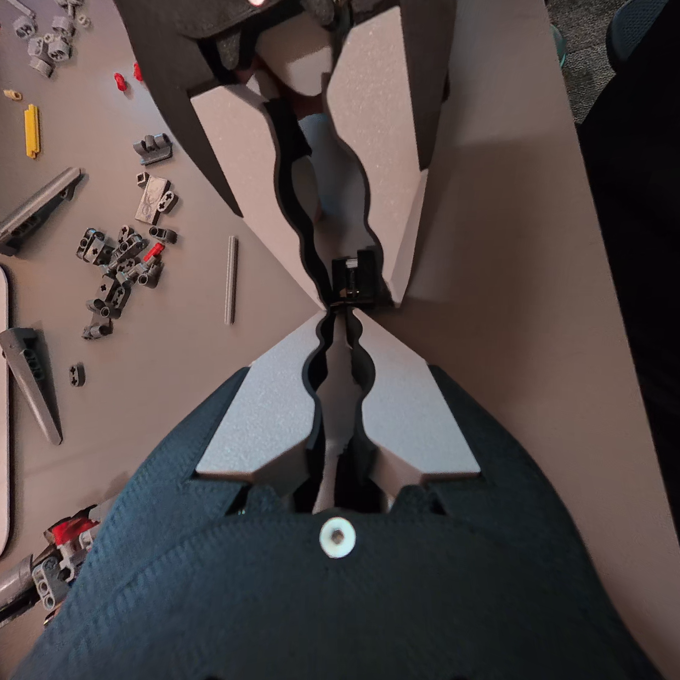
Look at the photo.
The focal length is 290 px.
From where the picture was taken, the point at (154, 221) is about 19.4 cm away.
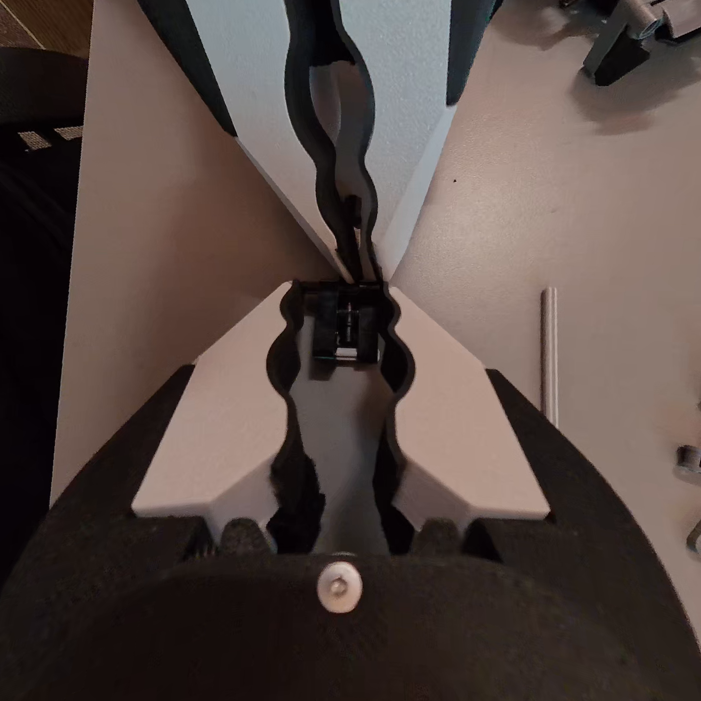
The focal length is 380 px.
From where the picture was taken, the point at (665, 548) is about 13.9 cm away.
